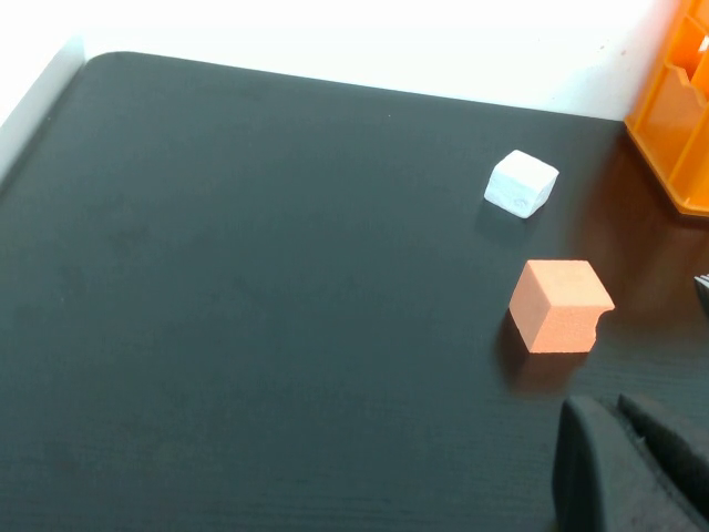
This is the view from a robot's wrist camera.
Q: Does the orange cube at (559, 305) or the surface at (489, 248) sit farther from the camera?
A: The surface at (489, 248).
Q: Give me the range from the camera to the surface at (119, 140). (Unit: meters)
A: 0.480 m.
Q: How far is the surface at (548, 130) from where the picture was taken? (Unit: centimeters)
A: 59.2 cm.
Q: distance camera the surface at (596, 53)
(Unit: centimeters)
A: 58.7 cm.
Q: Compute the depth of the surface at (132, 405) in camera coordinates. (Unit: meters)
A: 0.311 m.
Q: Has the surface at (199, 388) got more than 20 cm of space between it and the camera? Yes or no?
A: Yes.
